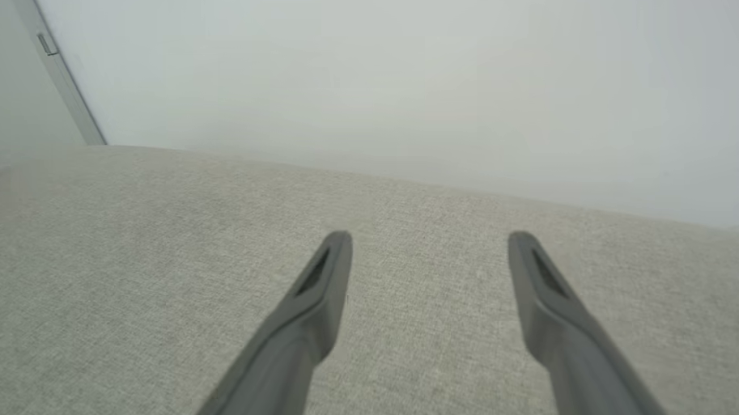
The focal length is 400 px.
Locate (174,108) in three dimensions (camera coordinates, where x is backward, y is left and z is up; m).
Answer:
(-0.710, 0.323, 0.165)

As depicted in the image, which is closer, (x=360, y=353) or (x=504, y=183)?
(x=360, y=353)

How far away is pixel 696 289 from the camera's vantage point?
204 mm

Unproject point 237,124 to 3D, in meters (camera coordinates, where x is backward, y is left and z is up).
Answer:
(-0.658, 0.204, 0.129)

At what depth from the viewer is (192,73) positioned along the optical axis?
651 mm

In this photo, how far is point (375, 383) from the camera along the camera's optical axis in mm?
180

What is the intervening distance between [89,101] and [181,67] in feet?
0.98

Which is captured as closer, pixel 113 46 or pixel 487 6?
pixel 487 6

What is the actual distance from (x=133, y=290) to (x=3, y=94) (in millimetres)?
687

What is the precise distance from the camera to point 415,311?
215 mm

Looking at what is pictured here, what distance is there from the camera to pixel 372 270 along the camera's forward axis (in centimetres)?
25.0

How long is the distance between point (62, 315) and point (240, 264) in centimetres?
10.1

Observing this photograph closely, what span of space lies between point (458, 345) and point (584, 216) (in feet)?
0.57

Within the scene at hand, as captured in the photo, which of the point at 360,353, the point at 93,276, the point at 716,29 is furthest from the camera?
the point at 716,29

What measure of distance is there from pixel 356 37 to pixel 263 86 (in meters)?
0.17

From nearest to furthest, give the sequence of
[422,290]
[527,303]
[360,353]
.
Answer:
[527,303] < [360,353] < [422,290]

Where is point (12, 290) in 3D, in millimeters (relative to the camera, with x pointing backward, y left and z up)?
(-276, 230, -54)

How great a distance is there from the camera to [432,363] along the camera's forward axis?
18.4 centimetres

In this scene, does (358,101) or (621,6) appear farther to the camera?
(358,101)

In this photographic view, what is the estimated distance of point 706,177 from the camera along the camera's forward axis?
1.219 feet

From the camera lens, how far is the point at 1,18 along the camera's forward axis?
0.69m

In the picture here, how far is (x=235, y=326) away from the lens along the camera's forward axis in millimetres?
222

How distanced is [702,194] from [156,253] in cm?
51.4
